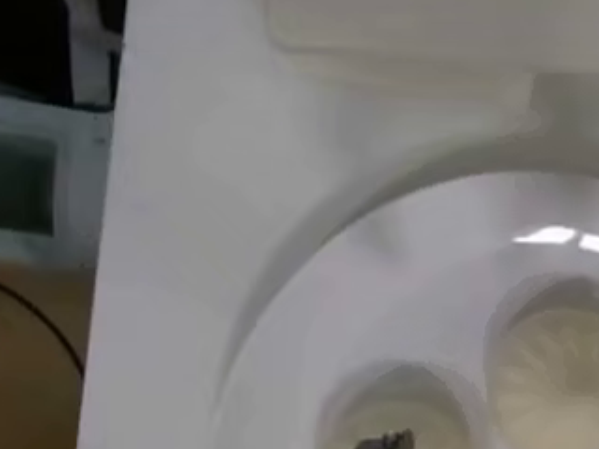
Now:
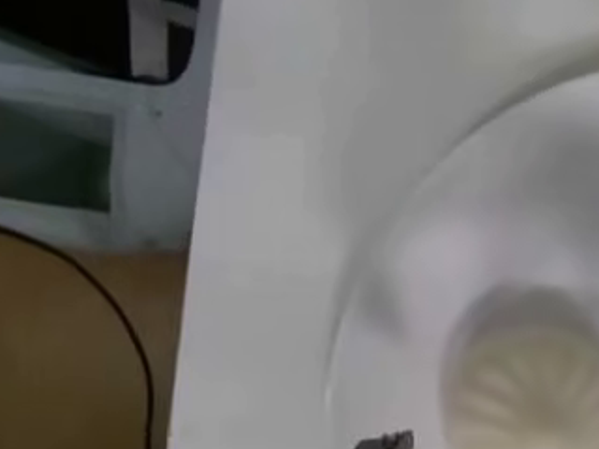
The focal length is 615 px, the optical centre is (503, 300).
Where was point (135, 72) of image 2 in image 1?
[77, 99]
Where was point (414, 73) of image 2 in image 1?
[299, 173]
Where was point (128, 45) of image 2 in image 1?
[69, 74]
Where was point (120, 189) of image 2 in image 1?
[63, 213]
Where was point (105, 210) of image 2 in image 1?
[49, 233]
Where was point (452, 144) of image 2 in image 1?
[333, 237]
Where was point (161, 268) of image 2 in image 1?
hidden
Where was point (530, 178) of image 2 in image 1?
[398, 272]
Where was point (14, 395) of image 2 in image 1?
out of view
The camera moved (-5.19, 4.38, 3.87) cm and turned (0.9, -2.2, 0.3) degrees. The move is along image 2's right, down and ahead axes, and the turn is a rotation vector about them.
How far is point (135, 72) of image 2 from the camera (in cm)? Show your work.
Same point in image 1: (77, 99)
Lens distortion: small
Without the rotation = (77, 99) rotated by (-0.9, 2.2, -0.3) degrees = (112, 117)
Parallax in y = 117 - 72 = 45 px
Pixels from centre = 117 - 300 = -183 px
Depth = (focal length * move down - pixels from centre * move ahead) / parallax = (615 * 4.38 - (-183) * 3.87) / 45 = (2693.7 - (-708.21)) / 45 = 3401.91 / 45 = 75.6 cm
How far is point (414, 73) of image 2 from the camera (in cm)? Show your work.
Same point in image 1: (299, 173)
Lens distortion: small
Without the rotation = (299, 173) rotated by (-0.9, 2.2, -0.3) degrees = (325, 185)
Parallax in y = 185 - 73 = 112 px
Pixels from centre = 185 - 300 = -115 px
Depth = (focal length * move down - pixels from centre * move ahead) / parallax = (615 * 4.38 - (-115) * 3.87) / 112 = (2693.7 - (-445.05)) / 112 = 3138.75 / 112 = 28.0 cm
